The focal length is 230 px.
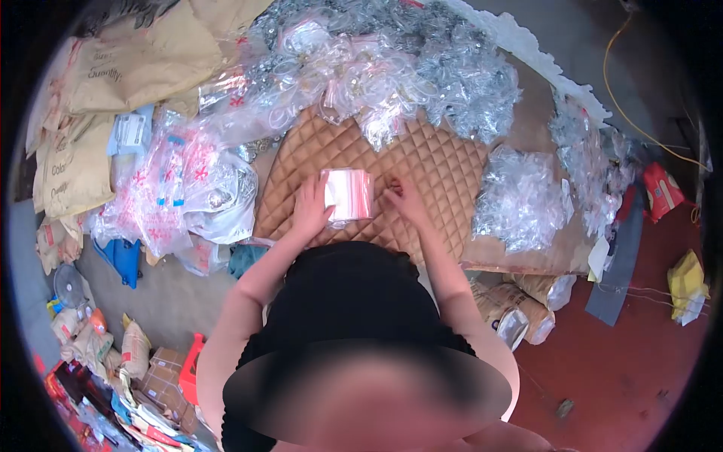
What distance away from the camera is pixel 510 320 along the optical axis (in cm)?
129.5

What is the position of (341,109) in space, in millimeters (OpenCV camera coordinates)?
(-61, -316, 538)

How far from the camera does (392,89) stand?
52.3 centimetres

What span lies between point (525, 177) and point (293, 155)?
0.72m

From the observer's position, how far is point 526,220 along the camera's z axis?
0.67 m

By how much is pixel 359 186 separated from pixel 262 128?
0.984 ft

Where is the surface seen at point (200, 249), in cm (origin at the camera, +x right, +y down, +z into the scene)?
(-102.4, 11.1, 116.5)

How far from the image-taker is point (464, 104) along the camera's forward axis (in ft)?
1.85

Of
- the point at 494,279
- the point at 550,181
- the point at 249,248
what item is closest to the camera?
the point at 550,181

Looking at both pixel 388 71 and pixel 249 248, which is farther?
pixel 249 248

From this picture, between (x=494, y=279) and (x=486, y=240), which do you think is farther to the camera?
(x=494, y=279)

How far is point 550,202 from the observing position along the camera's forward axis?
2.104 ft

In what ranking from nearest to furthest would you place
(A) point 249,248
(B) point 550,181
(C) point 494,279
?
(B) point 550,181
(A) point 249,248
(C) point 494,279

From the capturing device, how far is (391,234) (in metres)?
0.66

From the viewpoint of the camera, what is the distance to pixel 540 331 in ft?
3.91

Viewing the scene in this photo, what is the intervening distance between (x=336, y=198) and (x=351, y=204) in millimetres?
43

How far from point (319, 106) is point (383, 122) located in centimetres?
17.5

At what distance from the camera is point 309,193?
20.50 inches

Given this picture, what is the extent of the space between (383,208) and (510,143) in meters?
0.51

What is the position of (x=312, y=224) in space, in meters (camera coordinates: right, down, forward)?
(-0.122, -0.015, 0.519)

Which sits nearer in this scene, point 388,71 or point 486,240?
point 388,71

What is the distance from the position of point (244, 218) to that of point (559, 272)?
1.48 meters

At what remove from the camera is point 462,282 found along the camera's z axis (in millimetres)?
434
